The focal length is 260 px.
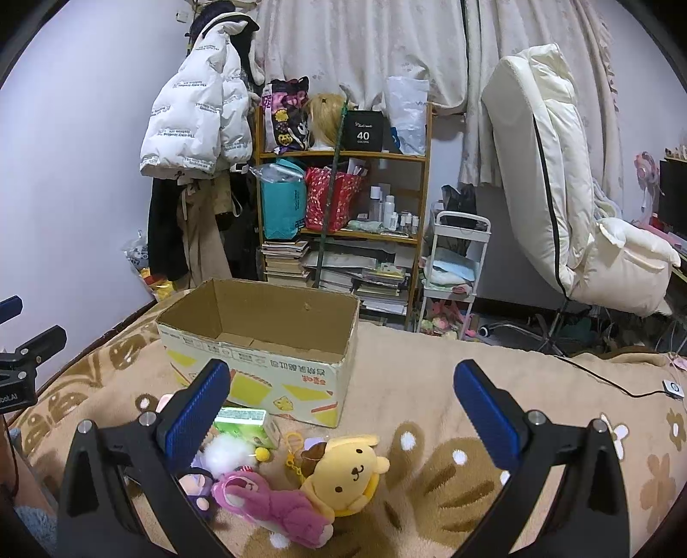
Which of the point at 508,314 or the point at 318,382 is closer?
the point at 318,382

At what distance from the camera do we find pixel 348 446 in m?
0.233

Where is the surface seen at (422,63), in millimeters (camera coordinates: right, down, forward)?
(328, -907, 761)

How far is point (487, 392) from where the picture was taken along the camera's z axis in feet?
0.253

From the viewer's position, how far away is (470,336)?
3.634ft

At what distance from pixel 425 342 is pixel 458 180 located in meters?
0.955

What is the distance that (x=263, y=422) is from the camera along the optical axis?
237 mm

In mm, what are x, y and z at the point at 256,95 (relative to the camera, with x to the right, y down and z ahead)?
(-361, -805, 869)

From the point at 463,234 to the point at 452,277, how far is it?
0.551 ft

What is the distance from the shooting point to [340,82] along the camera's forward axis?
95.4 centimetres

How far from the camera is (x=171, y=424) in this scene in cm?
5.9

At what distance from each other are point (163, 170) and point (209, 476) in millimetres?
887

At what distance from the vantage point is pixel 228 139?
822mm

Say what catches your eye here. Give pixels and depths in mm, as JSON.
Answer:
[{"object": "blanket", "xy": [430, 386], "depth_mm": 359}, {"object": "yellow dog plush", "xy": [348, 472], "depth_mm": 204}]

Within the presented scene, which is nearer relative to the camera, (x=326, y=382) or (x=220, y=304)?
(x=326, y=382)

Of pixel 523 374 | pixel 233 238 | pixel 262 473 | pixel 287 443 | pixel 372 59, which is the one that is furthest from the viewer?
pixel 233 238

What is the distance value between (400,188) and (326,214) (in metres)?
0.426

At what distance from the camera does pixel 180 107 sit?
613 mm
